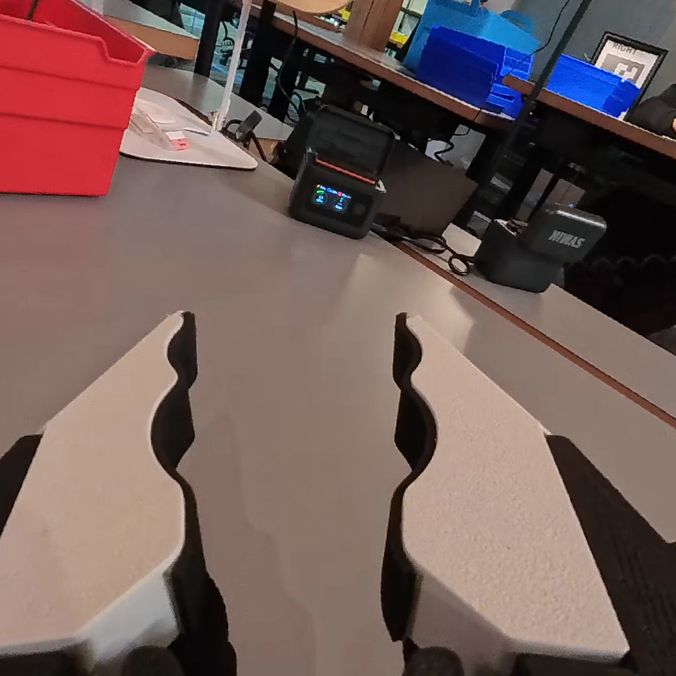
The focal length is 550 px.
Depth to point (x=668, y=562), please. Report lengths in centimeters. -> 7.3 centimeters
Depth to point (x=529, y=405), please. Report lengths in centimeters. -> 37.1 centimeters
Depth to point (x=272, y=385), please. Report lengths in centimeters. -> 28.1 centimeters
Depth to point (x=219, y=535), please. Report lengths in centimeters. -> 19.4 centimeters
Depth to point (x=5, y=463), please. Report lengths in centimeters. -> 8.2 centimeters
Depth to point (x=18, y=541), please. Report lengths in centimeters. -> 7.0 centimeters
